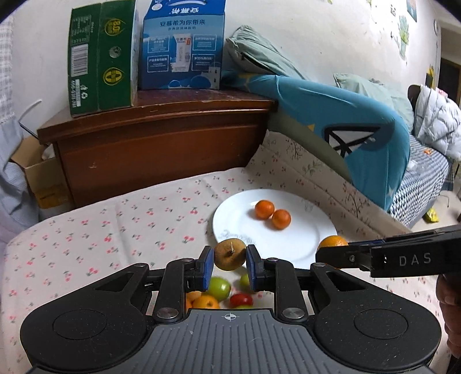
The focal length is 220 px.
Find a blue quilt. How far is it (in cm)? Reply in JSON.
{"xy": [346, 124], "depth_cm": 31.3}
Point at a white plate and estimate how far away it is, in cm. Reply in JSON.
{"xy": [245, 224], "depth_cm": 34.9}
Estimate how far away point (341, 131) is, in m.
0.325
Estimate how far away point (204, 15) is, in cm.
43.0
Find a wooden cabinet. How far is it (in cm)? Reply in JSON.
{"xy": [161, 144], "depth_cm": 39.3}
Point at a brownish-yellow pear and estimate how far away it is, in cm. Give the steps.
Position in the image: (230, 255)
Endpoints: (229, 271), (230, 238)
Apparent size = √((230 − 229)² + (271 − 238)²) = 33 px
Physical size ≈ 2.4 cm
Depth = focal length × physical size / apparent size = 220 × 2.4 / 33 = 16.0 cm
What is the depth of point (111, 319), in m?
0.052
